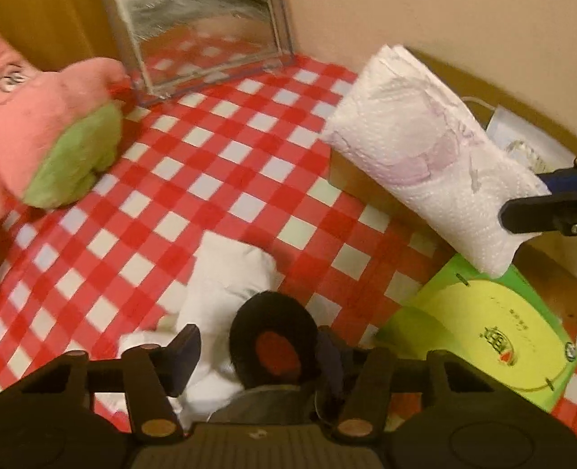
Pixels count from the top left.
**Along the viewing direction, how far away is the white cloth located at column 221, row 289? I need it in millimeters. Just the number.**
218

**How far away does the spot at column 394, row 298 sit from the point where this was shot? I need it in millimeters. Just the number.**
271

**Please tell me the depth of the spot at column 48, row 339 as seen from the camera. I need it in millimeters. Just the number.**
255

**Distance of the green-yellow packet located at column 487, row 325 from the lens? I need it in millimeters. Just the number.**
173

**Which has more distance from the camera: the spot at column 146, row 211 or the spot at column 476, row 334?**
spot at column 146, row 211

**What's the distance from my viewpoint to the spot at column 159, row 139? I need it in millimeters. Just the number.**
371

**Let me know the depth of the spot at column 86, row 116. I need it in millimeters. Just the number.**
287

